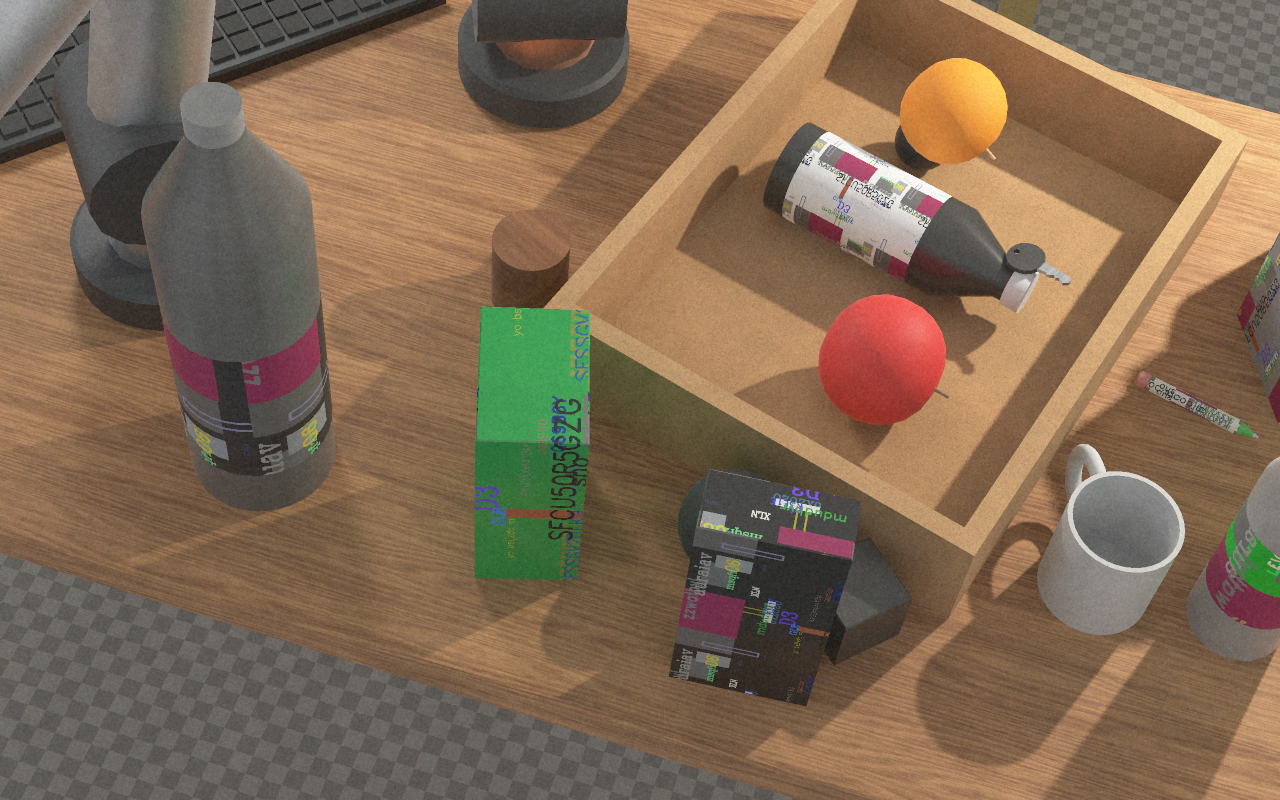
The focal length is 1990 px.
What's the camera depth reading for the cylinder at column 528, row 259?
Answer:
126 cm
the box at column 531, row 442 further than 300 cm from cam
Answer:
no
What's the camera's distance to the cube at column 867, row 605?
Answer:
115 cm
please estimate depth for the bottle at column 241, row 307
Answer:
104 cm
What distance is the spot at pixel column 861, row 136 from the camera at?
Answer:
142 cm
